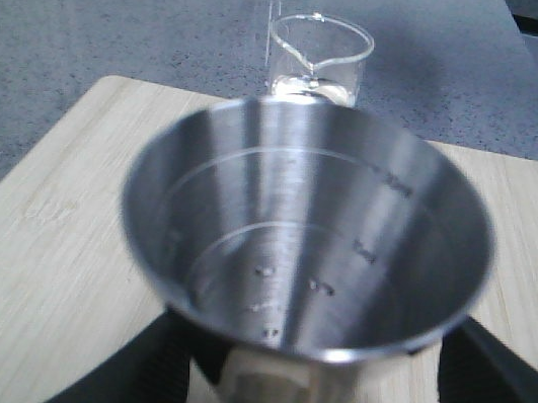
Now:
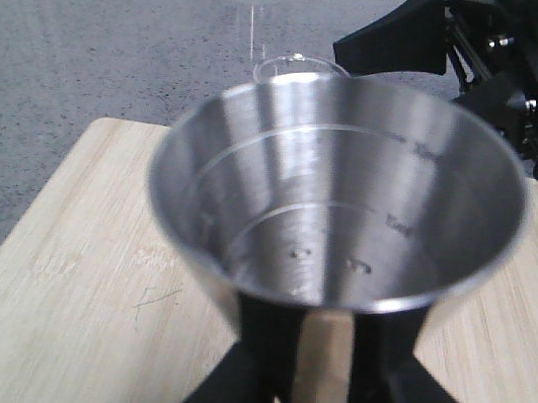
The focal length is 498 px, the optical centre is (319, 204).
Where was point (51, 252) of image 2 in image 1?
[45, 198]
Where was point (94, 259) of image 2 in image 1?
[91, 209]
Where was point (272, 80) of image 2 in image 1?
moved
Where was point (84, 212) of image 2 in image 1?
[84, 162]
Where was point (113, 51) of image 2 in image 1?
[128, 18]
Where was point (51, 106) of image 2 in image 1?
[59, 65]
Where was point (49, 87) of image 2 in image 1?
[59, 47]
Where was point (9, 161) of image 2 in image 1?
[12, 113]
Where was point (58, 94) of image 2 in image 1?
[68, 54]
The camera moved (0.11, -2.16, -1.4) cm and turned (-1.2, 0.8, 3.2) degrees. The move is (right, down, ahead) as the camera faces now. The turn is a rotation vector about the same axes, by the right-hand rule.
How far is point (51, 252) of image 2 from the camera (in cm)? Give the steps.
In image 1: (45, 198)
Lens distortion: small
With the camera's turn undone = (45, 198) rotated by (1.2, -0.8, -3.2) degrees = (36, 203)
Parallax in y = 203 - 252 = -49 px
Pixels from centre = 203 - 204 = -1 px
Depth = (focal length * move down - pixels from centre * move ahead) / parallax = (498 * (-2.16) - (-1) * (-1.4)) / (-49) = (-1075.68 - 1.4) / (-49) = -1077.08 / (-49) = 22.0 cm
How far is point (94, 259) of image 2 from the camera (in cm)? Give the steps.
In image 1: (91, 209)
Lens distortion: small
With the camera's turn undone = (91, 209) rotated by (1.2, -0.8, -3.2) degrees = (83, 212)
Parallax in y = 212 - 259 = -47 px
Pixels from centre = 212 - 204 = 8 px
Depth = (focal length * move down - pixels from centre * move ahead) / parallax = (498 * (-2.16) - 8 * (-1.4)) / (-47) = (-1075.68 - (-11.2)) / (-47) = -1064.48 / (-47) = 22.6 cm
